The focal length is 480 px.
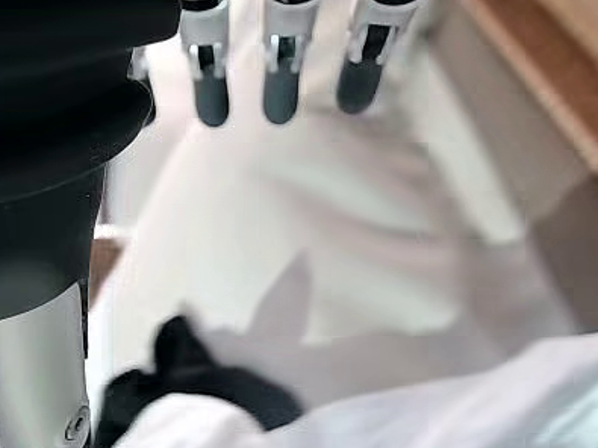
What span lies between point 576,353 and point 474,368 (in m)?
0.058

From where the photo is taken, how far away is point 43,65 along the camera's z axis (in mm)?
49

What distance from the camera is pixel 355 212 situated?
0.401 m

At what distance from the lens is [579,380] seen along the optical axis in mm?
322

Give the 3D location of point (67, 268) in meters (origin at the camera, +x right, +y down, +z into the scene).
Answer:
(-0.034, 0.007, 0.066)

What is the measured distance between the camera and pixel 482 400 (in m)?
0.327

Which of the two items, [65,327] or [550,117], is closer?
[65,327]

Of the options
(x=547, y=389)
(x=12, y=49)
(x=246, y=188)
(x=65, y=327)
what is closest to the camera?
(x=12, y=49)

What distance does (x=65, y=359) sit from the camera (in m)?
0.077

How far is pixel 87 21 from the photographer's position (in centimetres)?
5.1

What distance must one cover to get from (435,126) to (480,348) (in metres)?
0.202

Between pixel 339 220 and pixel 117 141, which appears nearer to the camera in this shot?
pixel 117 141

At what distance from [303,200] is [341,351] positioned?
13.1 centimetres

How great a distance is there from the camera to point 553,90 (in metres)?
0.409

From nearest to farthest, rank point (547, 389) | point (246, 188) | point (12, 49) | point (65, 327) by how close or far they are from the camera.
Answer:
point (12, 49), point (65, 327), point (547, 389), point (246, 188)

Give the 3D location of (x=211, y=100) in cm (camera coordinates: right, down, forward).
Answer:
(-3.0, -4.2, 16.1)

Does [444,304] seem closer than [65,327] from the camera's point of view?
No

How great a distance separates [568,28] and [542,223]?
19.1 cm

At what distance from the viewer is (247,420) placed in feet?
1.075

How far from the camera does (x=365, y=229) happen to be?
0.394 m

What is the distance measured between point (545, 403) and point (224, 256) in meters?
0.259

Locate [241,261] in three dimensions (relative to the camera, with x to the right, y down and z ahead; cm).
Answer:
(-5.1, 3.3, 42.3)

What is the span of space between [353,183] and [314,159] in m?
0.041
